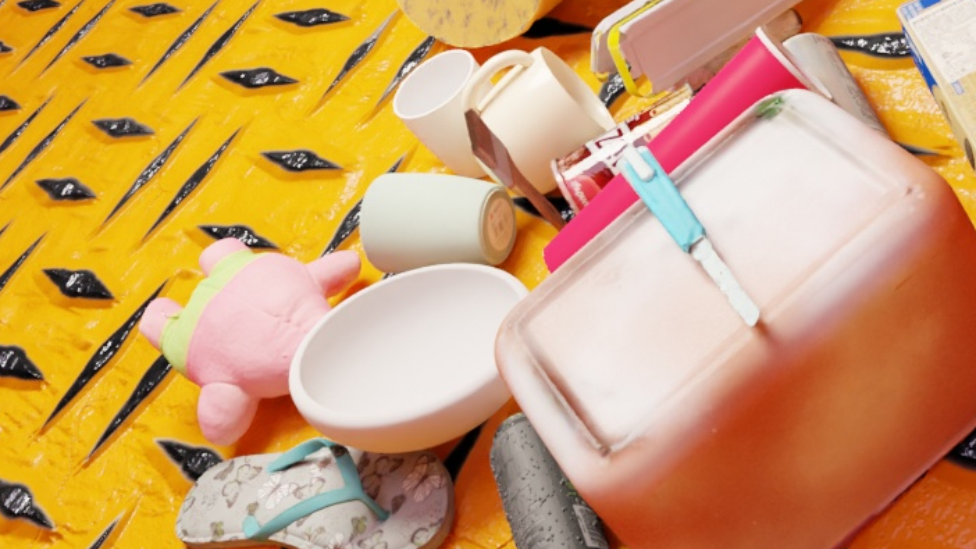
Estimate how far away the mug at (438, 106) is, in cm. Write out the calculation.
Edges: (456, 49), (456, 174)
Real size parallel to the image plane ≈ 11.0 cm
Size in pixels = 174 − 49 = 125 px
Focal length ≈ 1280 px
Distance from the camera = focal length × real size ÷ size in pixels = 1280 × 11.0 ÷ 125 = 112.6 cm
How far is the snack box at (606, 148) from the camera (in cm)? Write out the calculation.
Edges: (566, 203), (687, 84)
Real size parallel to the image plane ≈ 12.8 cm
Size in pixels = √((687 − 566)² + (203 − 84)²) = 170 px
Distance from the camera = focal length × real size ÷ size in pixels = 1280 × 12.8 ÷ 170 = 96.4 cm
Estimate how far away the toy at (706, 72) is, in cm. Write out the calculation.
Edges: (685, 85), (801, 16)
Real size parallel to the image plane ≈ 10.9 cm
Size in pixels = √((801 − 685)² + (85 − 16)²) = 135 px
Distance from the camera = focal length × real size ÷ size in pixels = 1280 × 10.9 ÷ 135 = 103.3 cm
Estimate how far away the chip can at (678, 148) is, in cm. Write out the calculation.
Edges: (543, 258), (803, 75)
Real size parallel to the image plane ≈ 22.0 cm
Size in pixels = √((803 − 543)² + (258 − 75)²) = 318 px
Distance from the camera = focal length × real size ÷ size in pixels = 1280 × 22.0 ÷ 318 = 88.6 cm
